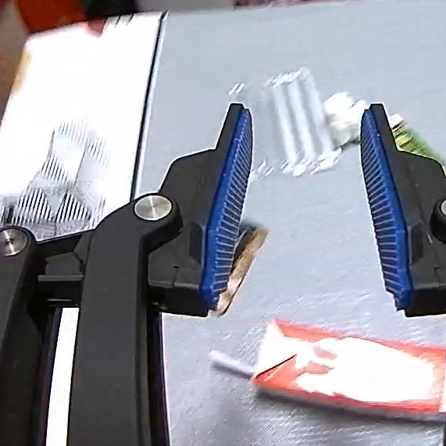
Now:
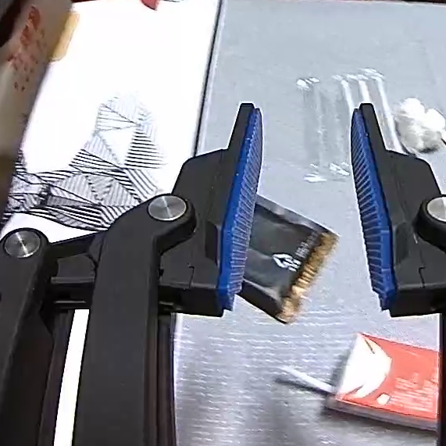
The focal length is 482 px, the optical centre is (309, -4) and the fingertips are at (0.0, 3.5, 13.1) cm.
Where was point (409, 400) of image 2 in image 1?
[344, 386]
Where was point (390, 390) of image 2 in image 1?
[314, 375]
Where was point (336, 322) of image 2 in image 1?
[269, 313]
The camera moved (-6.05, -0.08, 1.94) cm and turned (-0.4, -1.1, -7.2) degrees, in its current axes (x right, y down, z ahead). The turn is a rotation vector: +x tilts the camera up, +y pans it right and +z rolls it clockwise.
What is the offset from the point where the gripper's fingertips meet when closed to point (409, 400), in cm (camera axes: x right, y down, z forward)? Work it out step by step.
Same point in image 1: (344, 386)
Lens distortion: too large to triangulate
Depth: about 15.8 cm
Right of the camera: about 4.6 cm
Down from the camera: about 18.4 cm
From the fingertips = (right, down, depth) - fingertips = (4.6, 18.4, 15.8) - (0.0, 3.5, 13.1) = (4.6, 14.9, 2.7) cm
If I closed now, would that point be between the fingertips? no
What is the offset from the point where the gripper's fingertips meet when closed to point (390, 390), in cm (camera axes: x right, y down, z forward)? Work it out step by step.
Same point in image 1: (314, 375)
Lens distortion: too large to triangulate
Depth: about 16.3 cm
Right of the camera: about 3.8 cm
Down from the camera: about 18.1 cm
From the fingertips = (right, down, depth) - fingertips = (3.8, 18.1, 16.3) - (0.0, 3.5, 13.1) = (3.8, 14.6, 3.2) cm
If I closed now, would that point be between the fingertips? no
